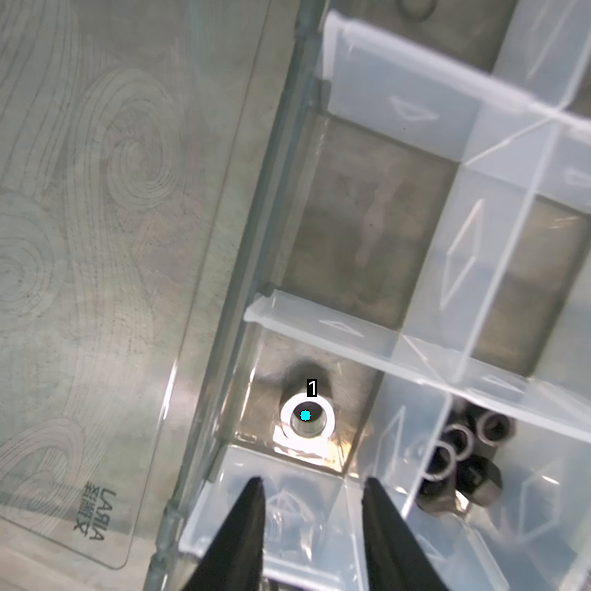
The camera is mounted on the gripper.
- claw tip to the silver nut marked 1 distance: 6.2 centimetres
